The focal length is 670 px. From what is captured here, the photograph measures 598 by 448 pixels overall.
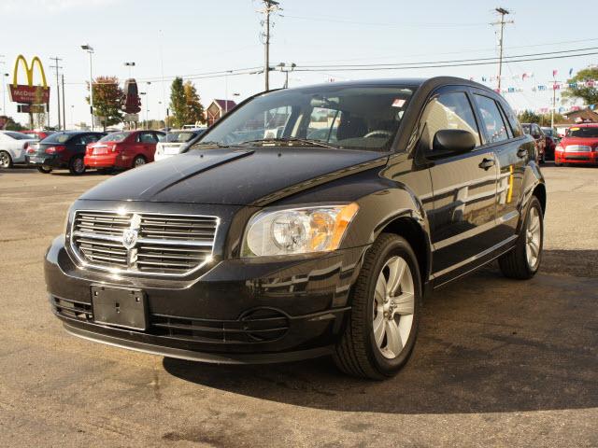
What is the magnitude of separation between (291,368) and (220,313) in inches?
35.5

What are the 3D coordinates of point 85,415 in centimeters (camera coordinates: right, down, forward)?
(-100, 90, 314)

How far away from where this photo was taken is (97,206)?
11.3 ft

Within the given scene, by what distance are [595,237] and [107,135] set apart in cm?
1724

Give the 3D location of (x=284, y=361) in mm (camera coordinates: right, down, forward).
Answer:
(-67, 641, 3105)

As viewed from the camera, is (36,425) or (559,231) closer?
(36,425)

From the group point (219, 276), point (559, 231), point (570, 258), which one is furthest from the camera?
point (559, 231)

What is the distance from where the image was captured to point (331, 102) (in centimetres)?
451

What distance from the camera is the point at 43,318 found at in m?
4.81

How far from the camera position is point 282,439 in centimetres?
288

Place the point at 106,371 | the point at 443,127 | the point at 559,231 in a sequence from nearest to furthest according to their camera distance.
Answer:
the point at 106,371, the point at 443,127, the point at 559,231

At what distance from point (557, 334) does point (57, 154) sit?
20.3 metres

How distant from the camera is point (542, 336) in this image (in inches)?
171

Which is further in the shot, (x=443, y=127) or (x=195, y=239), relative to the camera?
(x=443, y=127)

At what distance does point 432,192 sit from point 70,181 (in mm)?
16824

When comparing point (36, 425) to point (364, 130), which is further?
point (364, 130)

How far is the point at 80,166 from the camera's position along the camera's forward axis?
74.2ft

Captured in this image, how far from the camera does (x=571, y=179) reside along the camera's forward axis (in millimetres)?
18438

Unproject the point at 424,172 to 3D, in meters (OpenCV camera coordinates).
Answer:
(0.76, -0.31, 4.02)

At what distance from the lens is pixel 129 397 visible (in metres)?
3.38

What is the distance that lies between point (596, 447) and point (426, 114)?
7.36ft

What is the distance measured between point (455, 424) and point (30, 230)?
25.6 ft

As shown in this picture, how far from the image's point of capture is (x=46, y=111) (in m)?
75.6
